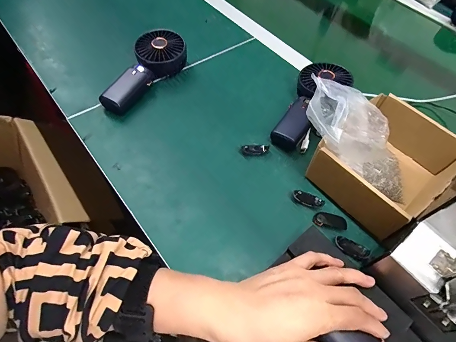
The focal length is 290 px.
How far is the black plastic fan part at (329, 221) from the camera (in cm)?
37.8
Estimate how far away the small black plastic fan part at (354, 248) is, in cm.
35.8
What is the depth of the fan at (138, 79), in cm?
48.0
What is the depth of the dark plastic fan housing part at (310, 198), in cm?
39.4
